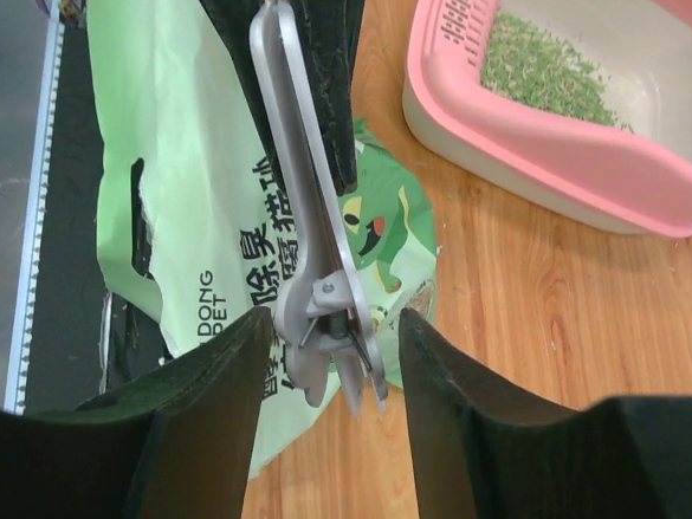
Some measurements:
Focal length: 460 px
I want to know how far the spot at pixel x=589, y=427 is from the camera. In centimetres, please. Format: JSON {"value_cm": 4.0}
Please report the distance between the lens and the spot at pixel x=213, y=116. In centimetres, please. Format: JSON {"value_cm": 24.8}
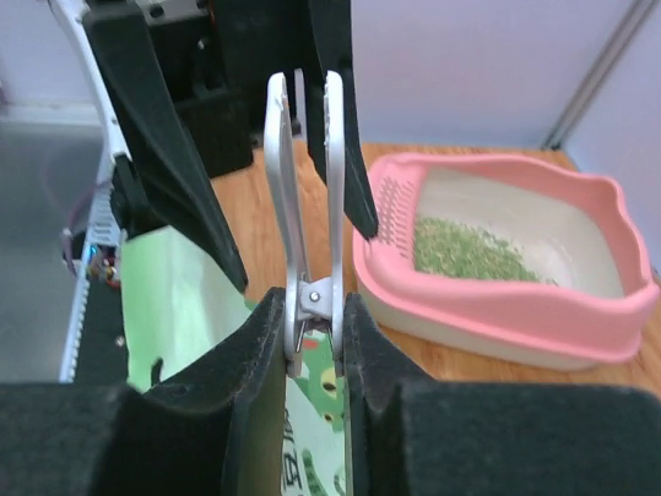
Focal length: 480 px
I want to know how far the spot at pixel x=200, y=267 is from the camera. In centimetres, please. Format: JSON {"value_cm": 37.9}
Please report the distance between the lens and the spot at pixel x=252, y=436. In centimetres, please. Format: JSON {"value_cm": 6.2}
